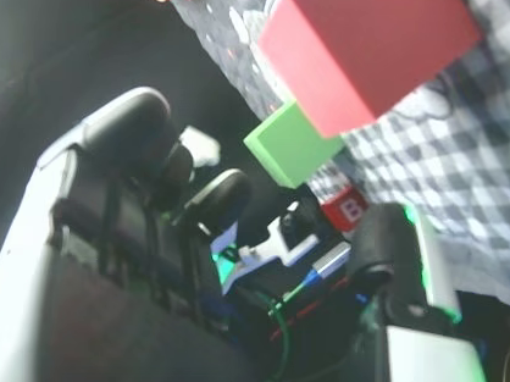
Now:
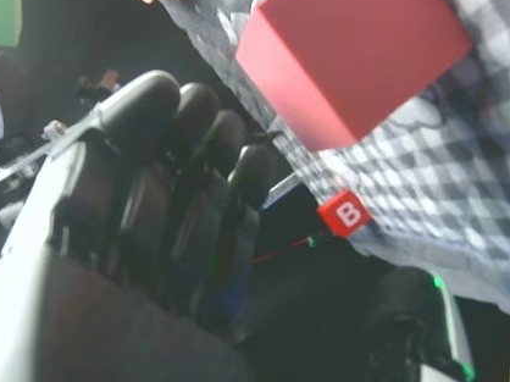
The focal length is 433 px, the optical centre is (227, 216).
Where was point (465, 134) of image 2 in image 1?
[471, 124]
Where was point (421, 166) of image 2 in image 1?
[427, 158]
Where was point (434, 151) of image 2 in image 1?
[441, 142]
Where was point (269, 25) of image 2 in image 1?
[298, 8]
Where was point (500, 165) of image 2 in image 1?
[505, 151]
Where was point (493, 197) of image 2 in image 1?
[497, 184]
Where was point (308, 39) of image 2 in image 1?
[332, 23]
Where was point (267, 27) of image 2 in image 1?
[296, 11]
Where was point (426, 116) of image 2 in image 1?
[434, 107]
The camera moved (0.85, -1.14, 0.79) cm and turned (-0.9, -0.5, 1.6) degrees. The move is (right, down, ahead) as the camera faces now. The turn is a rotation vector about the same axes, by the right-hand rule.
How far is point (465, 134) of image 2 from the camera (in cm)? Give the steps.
In image 1: (471, 124)
Lens distortion: too large to triangulate
Depth by eye ~ 15.4 cm
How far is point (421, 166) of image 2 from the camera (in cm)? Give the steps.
In image 1: (427, 158)
Lens distortion: too large to triangulate
Depth by eye ~ 20.6 cm
